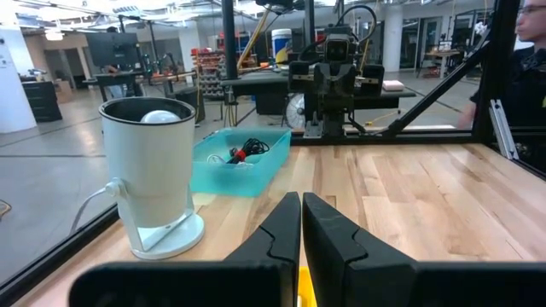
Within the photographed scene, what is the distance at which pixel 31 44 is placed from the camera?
12.273 feet

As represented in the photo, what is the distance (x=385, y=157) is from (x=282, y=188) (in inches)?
7.95

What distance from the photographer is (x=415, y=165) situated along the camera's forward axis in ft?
1.490

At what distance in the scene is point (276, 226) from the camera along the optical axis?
7.5 centimetres

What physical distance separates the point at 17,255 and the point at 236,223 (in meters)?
2.113

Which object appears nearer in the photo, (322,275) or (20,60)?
(322,275)

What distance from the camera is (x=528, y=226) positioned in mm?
307

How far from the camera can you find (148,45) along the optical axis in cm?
353.5

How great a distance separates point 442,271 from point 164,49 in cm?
405.1

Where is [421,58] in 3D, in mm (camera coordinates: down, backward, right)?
(-1200, -3352, 1790)

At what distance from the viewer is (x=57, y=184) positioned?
8.118 ft

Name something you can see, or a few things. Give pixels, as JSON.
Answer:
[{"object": "red tie", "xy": [241, 153]}]

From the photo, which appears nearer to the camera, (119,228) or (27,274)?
(27,274)

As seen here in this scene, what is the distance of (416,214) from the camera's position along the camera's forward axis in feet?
1.134

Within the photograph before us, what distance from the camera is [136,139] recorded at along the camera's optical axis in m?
0.305

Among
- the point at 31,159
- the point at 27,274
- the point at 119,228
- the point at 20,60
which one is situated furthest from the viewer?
the point at 20,60

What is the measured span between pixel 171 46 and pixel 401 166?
3731mm

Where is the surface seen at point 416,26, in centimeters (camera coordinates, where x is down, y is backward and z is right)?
(-153.9, -322.7, 166.5)
